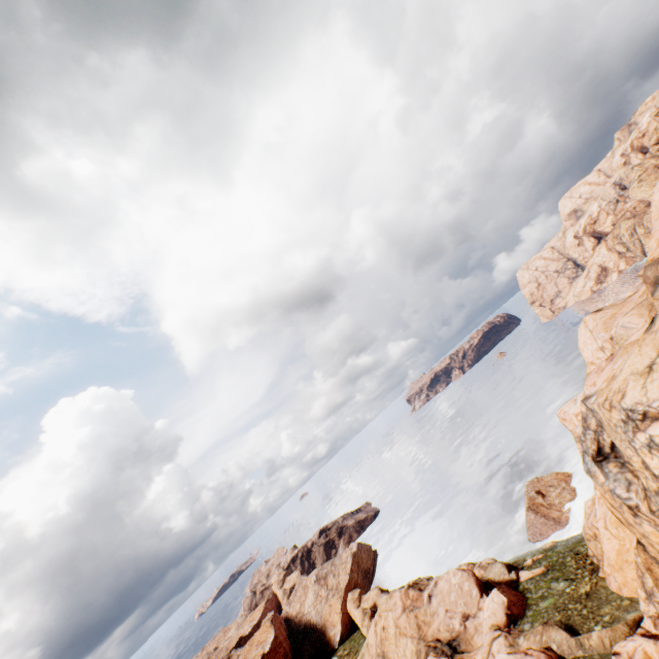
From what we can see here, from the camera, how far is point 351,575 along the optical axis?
72.6 m

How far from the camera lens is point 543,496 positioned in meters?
54.1

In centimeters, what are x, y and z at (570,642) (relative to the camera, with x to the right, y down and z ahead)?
(1963, 2540, 2678)

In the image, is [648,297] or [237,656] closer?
[648,297]

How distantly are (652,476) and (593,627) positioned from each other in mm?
22139

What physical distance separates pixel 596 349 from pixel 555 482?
2462 centimetres

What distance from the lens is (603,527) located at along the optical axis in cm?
3080

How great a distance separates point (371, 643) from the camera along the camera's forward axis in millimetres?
43406

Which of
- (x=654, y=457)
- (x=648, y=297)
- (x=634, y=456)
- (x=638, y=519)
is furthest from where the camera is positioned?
(x=648, y=297)

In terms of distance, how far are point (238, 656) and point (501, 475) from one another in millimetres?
67467

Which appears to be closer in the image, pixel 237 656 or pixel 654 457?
pixel 654 457

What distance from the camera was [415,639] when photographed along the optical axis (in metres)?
38.8

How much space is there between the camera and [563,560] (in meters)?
39.5

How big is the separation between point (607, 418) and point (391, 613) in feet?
138

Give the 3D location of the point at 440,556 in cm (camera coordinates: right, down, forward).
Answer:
(2163, 4436, 6438)

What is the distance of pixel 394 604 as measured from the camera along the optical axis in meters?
44.0

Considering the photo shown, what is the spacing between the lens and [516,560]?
4788 centimetres

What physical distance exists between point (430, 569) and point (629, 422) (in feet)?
204

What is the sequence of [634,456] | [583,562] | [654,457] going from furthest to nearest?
[583,562], [634,456], [654,457]

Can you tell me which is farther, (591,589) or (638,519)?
(591,589)

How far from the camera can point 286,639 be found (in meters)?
67.8

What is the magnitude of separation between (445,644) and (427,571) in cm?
3016

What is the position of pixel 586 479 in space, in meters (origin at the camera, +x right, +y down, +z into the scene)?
(40.30, 23.50, 51.69)
